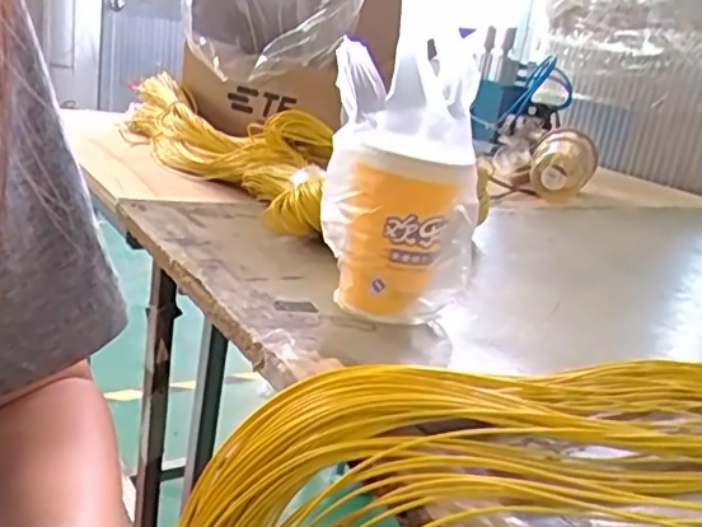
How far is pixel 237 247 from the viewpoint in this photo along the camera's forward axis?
0.635 metres

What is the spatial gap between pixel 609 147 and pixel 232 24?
905 millimetres

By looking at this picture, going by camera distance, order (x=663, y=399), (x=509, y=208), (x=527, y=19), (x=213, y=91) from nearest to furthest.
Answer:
(x=663, y=399) < (x=509, y=208) < (x=213, y=91) < (x=527, y=19)

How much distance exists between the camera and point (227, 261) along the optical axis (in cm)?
58.0

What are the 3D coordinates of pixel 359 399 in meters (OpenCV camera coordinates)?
(0.004, 0.071, 0.377)

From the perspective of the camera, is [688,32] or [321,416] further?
[688,32]

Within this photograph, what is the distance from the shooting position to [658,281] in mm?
765

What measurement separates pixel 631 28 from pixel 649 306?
1036 mm

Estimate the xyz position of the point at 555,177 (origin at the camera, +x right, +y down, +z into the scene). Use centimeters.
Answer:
(31.9, -13.4, 111.6)

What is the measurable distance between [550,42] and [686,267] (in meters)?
1.137

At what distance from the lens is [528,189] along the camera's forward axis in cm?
113.6

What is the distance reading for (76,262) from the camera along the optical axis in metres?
0.300

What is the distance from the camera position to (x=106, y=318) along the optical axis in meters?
0.316

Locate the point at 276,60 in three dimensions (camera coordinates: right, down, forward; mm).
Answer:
(-105, -286, 1005)

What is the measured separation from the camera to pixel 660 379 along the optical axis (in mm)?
489

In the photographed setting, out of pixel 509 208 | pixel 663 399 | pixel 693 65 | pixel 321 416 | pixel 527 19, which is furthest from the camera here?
pixel 527 19

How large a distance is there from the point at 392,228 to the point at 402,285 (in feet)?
0.139

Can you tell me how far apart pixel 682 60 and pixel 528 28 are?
65.0cm

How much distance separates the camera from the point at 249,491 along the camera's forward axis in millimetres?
371

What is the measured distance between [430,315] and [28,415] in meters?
0.300

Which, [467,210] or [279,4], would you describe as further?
[279,4]

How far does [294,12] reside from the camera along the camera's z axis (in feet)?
3.332

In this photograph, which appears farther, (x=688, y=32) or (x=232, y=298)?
(x=688, y=32)
